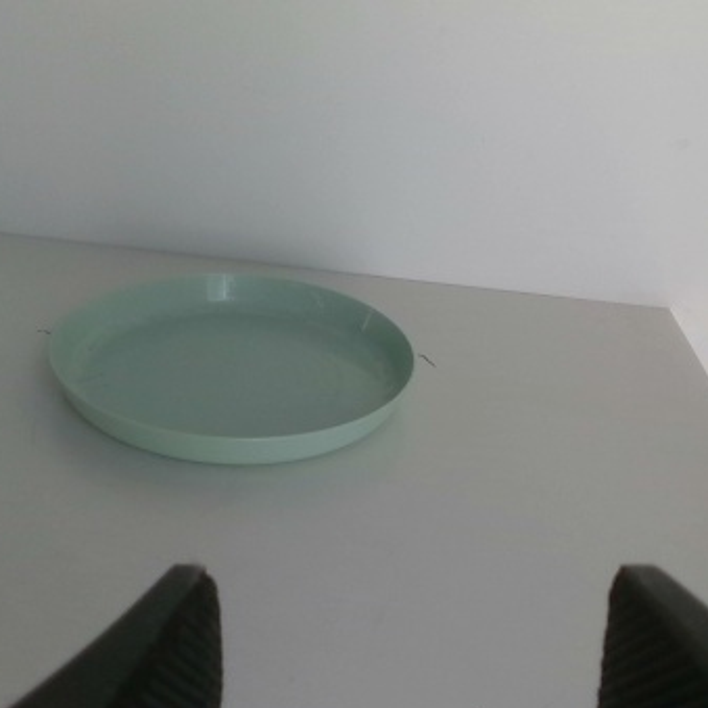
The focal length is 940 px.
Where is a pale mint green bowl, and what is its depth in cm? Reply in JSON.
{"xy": [232, 368], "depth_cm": 49.9}
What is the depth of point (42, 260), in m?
0.607
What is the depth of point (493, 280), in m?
0.647
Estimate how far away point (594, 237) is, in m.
0.629
